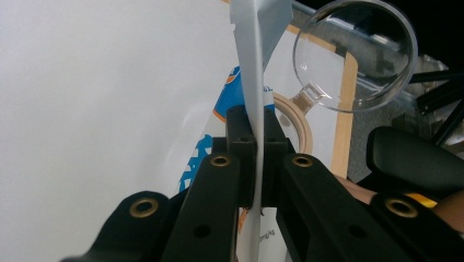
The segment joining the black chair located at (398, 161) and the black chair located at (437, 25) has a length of 115.6 centimeters.
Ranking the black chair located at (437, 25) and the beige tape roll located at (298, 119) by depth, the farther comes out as the black chair.
